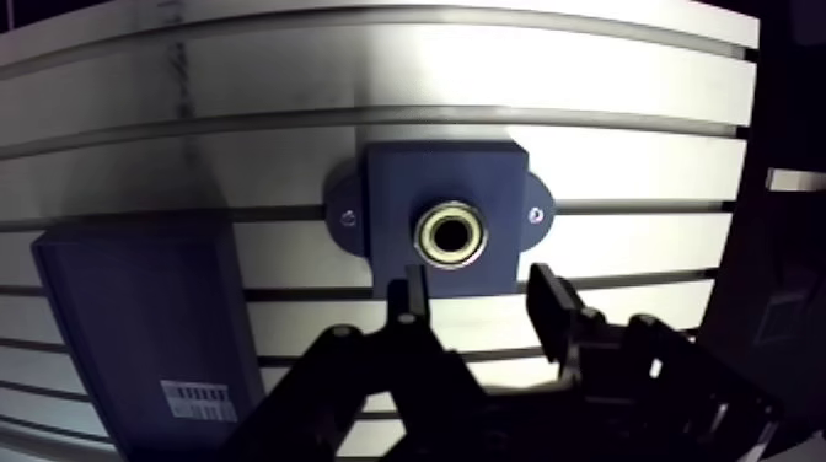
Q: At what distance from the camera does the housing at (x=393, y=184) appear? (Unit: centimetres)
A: 21.3 cm
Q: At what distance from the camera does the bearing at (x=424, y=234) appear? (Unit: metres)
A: 0.217 m
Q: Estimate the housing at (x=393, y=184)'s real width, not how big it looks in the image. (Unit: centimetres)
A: 7.8 cm
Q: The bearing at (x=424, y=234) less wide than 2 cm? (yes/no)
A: No
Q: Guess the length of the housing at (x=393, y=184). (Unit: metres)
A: 0.118 m
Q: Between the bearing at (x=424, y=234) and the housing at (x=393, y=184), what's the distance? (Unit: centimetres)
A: 2.6 cm
